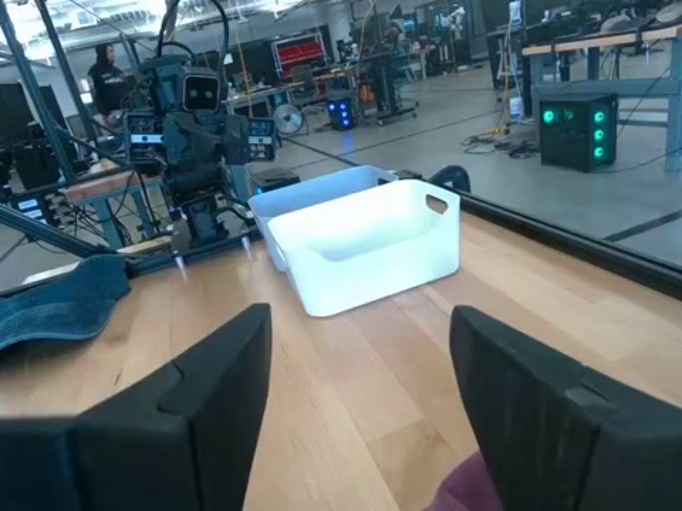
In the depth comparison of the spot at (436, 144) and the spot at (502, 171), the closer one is the spot at (502, 171).
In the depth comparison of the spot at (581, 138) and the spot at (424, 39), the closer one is the spot at (581, 138).
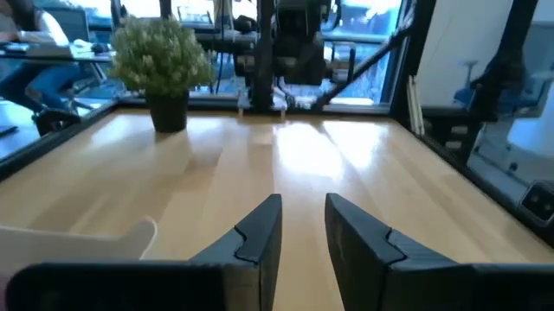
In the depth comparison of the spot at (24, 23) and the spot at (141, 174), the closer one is the spot at (141, 174).
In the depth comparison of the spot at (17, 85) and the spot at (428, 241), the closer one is the spot at (428, 241).
